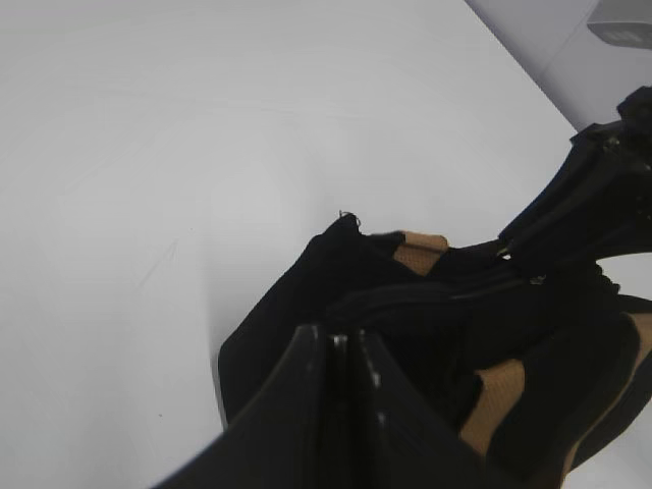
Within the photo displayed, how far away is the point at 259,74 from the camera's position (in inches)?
23.63

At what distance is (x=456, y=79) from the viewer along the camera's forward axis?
74.5 centimetres

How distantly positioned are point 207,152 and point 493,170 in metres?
0.339

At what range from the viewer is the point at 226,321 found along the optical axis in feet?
1.183

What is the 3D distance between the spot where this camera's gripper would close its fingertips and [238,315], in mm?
258

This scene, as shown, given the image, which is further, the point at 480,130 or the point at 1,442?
the point at 480,130

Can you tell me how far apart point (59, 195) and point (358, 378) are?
37.4 cm

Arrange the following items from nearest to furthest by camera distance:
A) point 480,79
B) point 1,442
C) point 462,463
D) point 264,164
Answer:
point 462,463 → point 1,442 → point 264,164 → point 480,79

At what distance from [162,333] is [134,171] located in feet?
0.534

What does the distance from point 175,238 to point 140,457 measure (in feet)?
0.547

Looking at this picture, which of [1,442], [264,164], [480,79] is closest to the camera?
[1,442]

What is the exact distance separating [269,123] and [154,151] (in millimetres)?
132

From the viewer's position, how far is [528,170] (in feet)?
2.057

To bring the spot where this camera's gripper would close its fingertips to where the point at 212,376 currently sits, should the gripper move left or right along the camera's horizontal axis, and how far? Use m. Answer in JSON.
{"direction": "left", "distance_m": 0.078}

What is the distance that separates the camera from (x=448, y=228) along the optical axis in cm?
50.4

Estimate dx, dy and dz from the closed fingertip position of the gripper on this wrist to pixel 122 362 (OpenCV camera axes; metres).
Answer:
(-0.132, 0.051, 0.199)

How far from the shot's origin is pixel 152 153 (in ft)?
1.496

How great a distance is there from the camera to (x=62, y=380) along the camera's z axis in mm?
301

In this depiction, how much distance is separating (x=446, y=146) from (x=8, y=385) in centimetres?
49.9

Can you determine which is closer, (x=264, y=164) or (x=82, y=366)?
(x=82, y=366)

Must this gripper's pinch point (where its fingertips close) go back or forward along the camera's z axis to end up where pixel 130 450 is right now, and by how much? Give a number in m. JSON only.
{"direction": "forward", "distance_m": 0.166}

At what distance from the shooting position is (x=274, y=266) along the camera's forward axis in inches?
16.16

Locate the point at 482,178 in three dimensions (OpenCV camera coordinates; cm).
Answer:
(18.0, -6.0, 58.5)

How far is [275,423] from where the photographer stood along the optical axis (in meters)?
0.077

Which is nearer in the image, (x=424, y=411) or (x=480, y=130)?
(x=424, y=411)

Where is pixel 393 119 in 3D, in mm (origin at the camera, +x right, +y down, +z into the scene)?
(81, -137, 620)

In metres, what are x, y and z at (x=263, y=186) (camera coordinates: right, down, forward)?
(-0.061, -0.041, 0.469)
